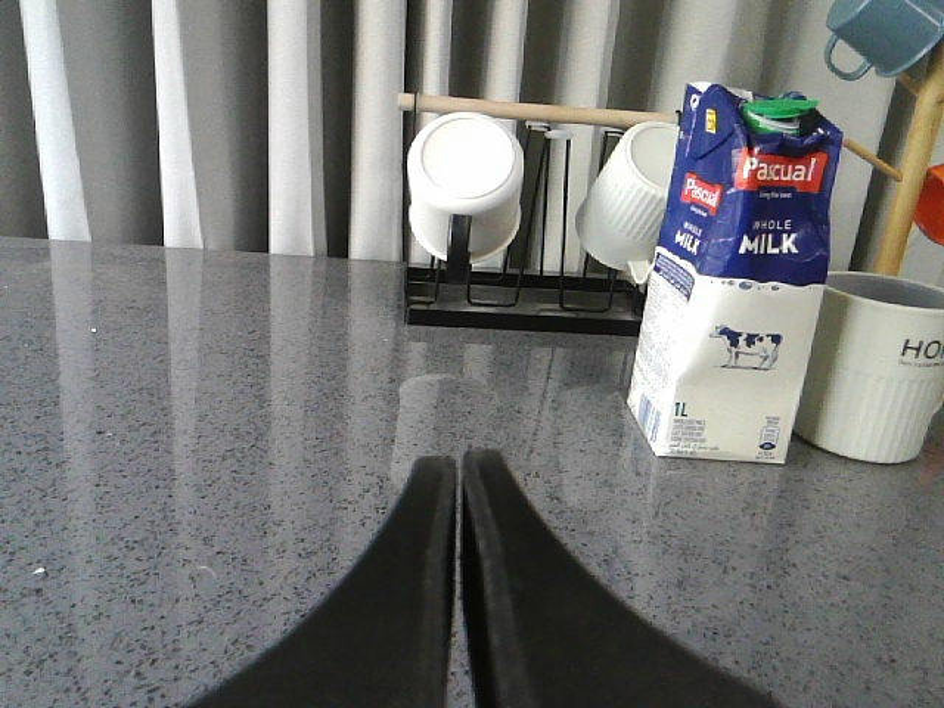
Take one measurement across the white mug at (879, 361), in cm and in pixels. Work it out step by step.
Actual size: about 12.0 cm
Edge pixels: (858, 459), (898, 277)
Size in the image = sqrt((898 - 858)^2 + (459 - 277)^2) = 186 px
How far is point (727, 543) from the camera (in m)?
0.341
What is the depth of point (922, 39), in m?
0.586
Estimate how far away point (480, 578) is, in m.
0.084
